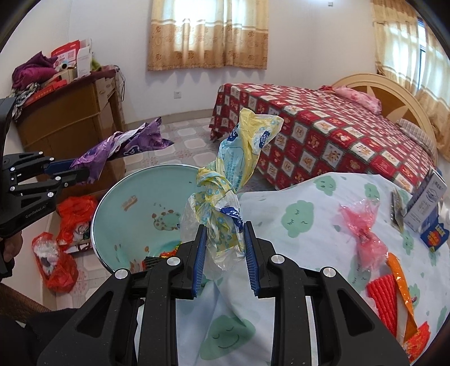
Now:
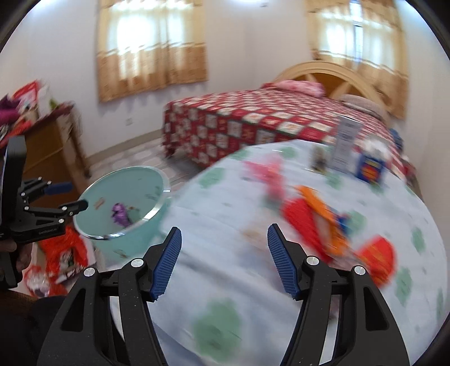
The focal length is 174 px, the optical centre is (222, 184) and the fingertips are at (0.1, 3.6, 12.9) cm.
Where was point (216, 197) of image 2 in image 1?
[308, 254]
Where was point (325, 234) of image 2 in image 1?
[401, 329]
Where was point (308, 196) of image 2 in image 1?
[396, 272]
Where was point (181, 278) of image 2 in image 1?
out of view
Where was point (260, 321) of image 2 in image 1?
out of view
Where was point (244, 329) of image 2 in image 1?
out of view
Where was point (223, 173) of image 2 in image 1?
[312, 213]
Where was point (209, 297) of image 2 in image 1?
out of view
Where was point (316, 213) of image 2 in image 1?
[399, 298]
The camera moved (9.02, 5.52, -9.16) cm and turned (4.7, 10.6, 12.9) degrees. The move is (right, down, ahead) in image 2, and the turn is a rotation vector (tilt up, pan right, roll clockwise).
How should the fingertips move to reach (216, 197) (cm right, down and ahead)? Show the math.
Same point in image 1: (308, 254)
Lens distortion: too large to triangulate
Estimated depth ≈ 27.3 cm
Right of the camera = (x − centre x) × depth / focal length = (216 − 222) × 27.3 / 174 = -0.9 cm
Down from the camera = (y − centre y) × depth / focal length = (197 − 184) × 27.3 / 174 = 2.0 cm
From the fingertips = (right, down, depth) − fingertips = (-0.9, 2.0, 27.3) − (0.1, 3.6, 12.9) = (-1.0, -1.6, 14.4) cm
Would closing now pinch that exact spot? no
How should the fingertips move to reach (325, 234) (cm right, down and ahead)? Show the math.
Same point in image 1: (401, 329)
Lens distortion: too large to triangulate
Estimated depth ≈ 16.8 cm
Right of the camera ≈ 11.8 cm
Down from the camera ≈ 5.6 cm
From the fingertips = (right, down, depth) − fingertips = (11.8, 5.6, 16.8) − (0.1, 3.6, 12.9) = (11.7, 2.0, 3.9) cm
Would closing now pinch that exact spot? no
